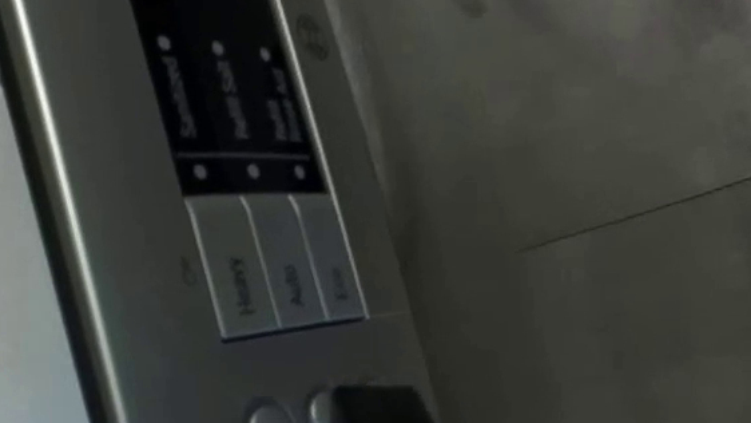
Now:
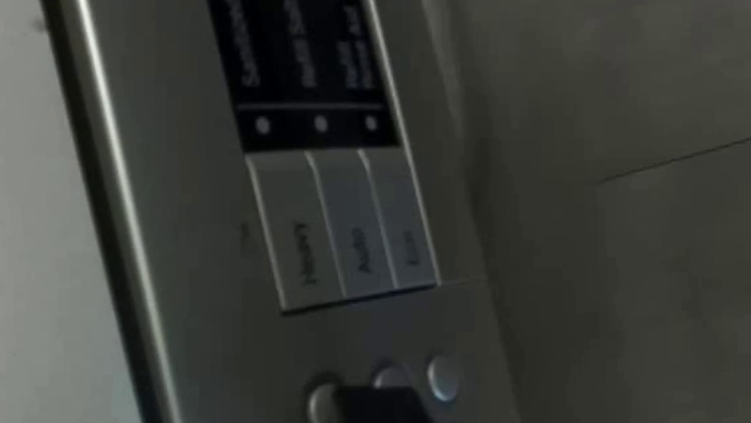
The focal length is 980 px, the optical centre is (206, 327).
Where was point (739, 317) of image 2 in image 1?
[667, 376]
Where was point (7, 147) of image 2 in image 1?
out of view
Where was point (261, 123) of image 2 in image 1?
[198, 170]
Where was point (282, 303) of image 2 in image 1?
[222, 331]
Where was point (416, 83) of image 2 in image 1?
[339, 137]
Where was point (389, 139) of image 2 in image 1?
[316, 186]
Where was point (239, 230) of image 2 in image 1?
[181, 265]
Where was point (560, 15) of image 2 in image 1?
[484, 94]
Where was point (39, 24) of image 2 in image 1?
out of view
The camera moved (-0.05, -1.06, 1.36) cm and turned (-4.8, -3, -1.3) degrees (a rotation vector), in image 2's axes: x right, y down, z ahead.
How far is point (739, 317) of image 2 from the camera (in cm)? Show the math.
In image 1: (667, 376)
Lens distortion: small
Without the rotation = (667, 376) rotated by (4.8, 3, 1.3) degrees = (730, 305)
Shift in y = 305 - 317 = -12 px
Pixels from centre = 305 - 327 = -22 px
Depth = (focal length * move down - pixels from centre * move ahead) / shift = (980 * (-1.06) - (-22) * 1.36) / (-12) = (-1038.8 - (-29.92)) / (-12) = -1008.88 / (-12) = 84.1 cm
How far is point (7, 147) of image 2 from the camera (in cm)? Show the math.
In image 1: out of view, so can't triangulate
Estimated depth ~ 14.7 cm
